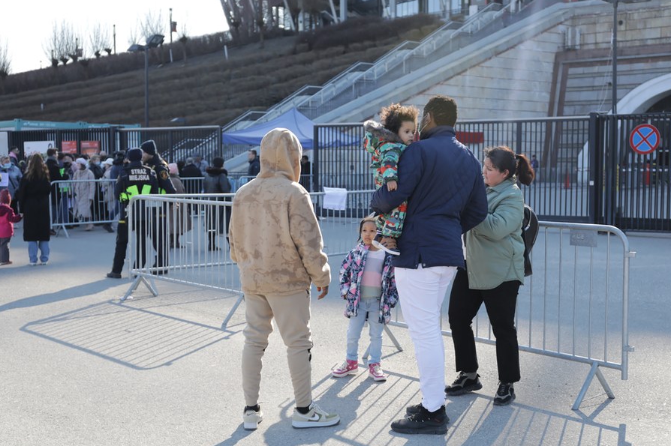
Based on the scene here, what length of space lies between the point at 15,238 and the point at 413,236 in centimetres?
1239

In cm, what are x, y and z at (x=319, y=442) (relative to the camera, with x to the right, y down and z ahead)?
(-9, 128, 442)

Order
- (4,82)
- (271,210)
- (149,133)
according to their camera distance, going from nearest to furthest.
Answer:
(271,210), (149,133), (4,82)

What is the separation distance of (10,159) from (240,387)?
507 inches

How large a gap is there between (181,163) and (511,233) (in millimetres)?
14144

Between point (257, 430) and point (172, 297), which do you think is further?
point (172, 297)

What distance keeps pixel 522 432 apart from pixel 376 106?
23718mm

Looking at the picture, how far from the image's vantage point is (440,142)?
4449mm

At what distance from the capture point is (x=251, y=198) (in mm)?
4485

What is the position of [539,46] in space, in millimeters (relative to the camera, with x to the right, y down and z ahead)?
(9540, -8293, 35629)

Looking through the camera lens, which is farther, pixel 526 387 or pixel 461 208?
pixel 526 387

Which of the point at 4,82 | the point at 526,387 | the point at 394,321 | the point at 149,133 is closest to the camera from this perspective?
the point at 526,387

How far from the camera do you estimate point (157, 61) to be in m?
64.2

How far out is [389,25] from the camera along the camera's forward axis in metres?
51.9

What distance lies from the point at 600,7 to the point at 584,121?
2298 cm

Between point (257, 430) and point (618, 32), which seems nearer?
point (257, 430)

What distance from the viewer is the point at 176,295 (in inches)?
352

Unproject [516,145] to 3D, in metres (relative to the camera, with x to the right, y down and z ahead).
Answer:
(4.05, -1.73, 17.06)

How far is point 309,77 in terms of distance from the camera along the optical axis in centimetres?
4351

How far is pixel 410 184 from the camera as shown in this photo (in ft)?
14.2

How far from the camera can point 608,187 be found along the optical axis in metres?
14.8

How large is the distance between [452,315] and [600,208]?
35.1ft

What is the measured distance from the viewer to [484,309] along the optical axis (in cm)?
797
